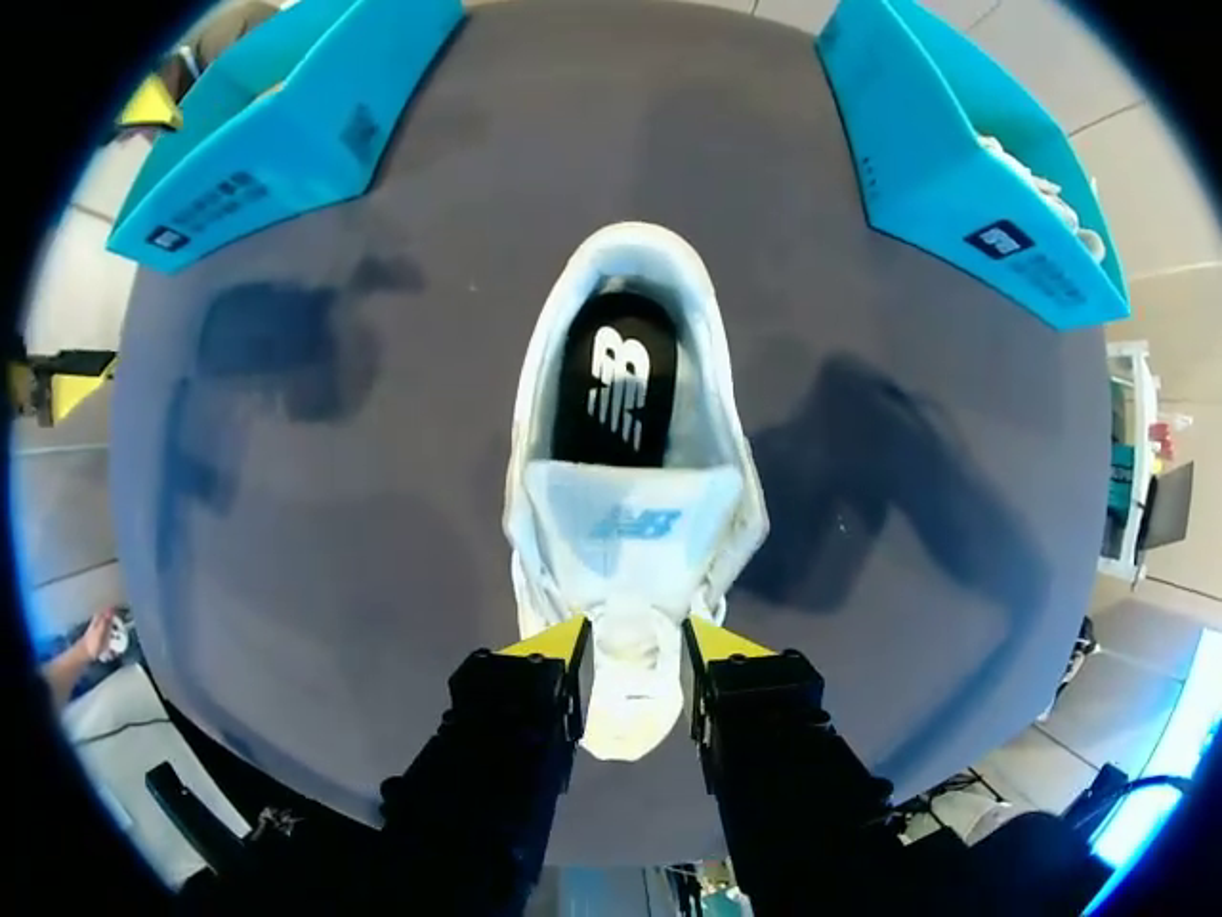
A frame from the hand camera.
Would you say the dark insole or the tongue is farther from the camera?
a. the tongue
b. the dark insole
b.
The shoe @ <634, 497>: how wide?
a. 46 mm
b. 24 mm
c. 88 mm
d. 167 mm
c.
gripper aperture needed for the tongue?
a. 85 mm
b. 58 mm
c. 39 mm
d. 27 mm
b.
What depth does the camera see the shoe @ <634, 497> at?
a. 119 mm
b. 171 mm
a.
